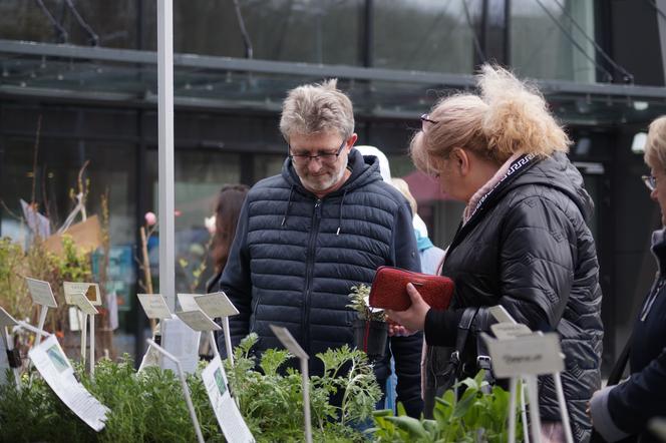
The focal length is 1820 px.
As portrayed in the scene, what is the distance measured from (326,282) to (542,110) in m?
0.96

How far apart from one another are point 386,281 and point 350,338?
2.65 feet

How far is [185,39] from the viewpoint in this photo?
16039 millimetres

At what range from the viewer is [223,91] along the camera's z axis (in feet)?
51.0

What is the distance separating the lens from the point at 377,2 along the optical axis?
1739 centimetres

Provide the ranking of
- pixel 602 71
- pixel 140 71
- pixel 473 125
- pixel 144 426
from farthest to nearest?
pixel 602 71 → pixel 140 71 → pixel 473 125 → pixel 144 426

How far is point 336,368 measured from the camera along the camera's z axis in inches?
162

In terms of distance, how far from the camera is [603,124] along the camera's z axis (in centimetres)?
1870

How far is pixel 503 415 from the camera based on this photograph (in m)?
3.31

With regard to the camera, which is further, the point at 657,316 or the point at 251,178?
the point at 251,178

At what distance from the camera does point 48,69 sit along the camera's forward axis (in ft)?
47.2

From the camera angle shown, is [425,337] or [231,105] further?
[231,105]

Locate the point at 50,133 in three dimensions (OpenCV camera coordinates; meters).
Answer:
(-2.37, -0.74, 15.30)

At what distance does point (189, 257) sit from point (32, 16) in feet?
8.24

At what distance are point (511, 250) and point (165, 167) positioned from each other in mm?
1794

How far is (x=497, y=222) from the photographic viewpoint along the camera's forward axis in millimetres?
4251

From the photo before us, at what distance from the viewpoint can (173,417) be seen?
3.74m

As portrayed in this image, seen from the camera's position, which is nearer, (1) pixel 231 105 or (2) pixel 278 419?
(2) pixel 278 419

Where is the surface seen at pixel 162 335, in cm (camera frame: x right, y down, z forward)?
(-49, 33, 530)

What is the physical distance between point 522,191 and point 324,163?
1.04m

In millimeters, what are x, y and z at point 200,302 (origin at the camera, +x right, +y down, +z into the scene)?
(-305, 185, 4182)

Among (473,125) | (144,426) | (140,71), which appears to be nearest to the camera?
(144,426)

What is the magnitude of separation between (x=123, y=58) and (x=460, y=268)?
32.4 ft
